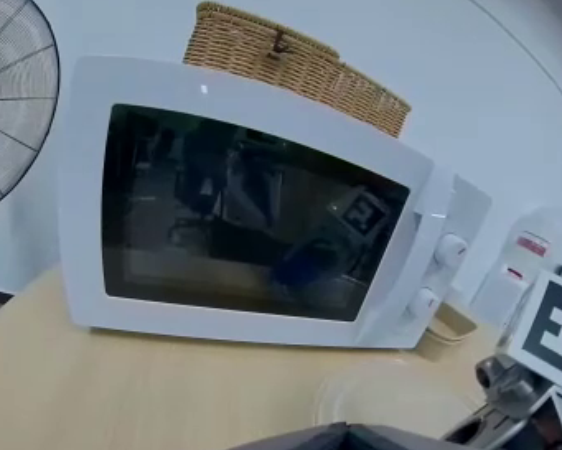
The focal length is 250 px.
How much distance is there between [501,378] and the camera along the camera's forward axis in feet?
0.320

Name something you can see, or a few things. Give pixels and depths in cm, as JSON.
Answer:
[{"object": "microwave", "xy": [248, 215], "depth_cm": 22.9}]

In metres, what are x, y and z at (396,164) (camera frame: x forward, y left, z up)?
(0.225, -0.105, 0.062)

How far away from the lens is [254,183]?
0.728ft

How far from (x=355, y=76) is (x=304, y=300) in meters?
0.296

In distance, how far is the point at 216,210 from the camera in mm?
224

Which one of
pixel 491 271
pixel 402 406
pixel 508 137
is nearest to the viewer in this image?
pixel 402 406

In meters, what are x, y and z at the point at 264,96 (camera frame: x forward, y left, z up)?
(0.200, 0.015, 0.100)

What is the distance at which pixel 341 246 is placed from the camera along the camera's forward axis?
24.7cm

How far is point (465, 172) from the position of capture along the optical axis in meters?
1.123

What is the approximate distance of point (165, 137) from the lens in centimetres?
20.2

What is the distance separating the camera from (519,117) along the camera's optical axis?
105.7cm

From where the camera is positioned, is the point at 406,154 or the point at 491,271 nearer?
the point at 406,154

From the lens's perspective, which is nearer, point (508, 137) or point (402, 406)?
point (402, 406)

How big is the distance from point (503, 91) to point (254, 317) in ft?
5.519

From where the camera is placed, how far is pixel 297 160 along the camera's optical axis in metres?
0.219

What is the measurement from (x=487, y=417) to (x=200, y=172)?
286 millimetres

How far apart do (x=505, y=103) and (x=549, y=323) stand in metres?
1.626
